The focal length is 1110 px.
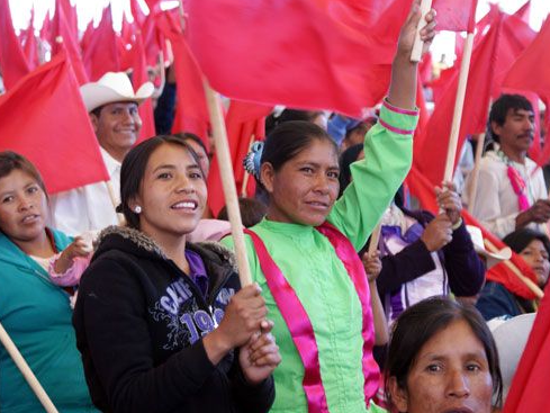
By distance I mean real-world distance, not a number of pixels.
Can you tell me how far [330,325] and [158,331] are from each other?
62 cm

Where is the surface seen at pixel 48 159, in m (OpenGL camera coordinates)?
(-1.12, 0.24, -5.49)

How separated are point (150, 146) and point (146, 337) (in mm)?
648

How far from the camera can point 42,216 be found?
4473mm

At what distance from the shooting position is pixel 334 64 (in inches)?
116

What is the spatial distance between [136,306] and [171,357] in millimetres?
175

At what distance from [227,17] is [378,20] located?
552 mm

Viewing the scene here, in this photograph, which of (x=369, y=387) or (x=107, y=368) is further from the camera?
(x=369, y=387)

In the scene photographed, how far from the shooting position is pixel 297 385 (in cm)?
340

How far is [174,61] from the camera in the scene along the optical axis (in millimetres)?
7438

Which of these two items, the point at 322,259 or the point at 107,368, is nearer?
the point at 107,368

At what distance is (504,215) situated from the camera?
770cm

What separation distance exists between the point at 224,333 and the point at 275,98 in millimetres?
619

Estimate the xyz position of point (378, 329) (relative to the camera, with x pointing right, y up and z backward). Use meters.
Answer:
(0.42, -0.50, -4.50)

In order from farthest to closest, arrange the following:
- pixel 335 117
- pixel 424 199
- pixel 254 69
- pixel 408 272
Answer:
1. pixel 335 117
2. pixel 424 199
3. pixel 408 272
4. pixel 254 69

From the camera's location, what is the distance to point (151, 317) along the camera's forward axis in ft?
10.1

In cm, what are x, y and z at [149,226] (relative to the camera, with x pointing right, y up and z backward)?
(-38, -6, -331)

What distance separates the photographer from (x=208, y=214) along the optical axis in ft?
23.3

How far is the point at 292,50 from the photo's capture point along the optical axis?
294 centimetres

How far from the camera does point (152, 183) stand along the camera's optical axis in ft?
10.8

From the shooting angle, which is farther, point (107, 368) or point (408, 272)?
point (408, 272)

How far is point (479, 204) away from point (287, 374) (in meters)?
4.54

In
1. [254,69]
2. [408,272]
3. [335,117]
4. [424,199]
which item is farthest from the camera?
[335,117]
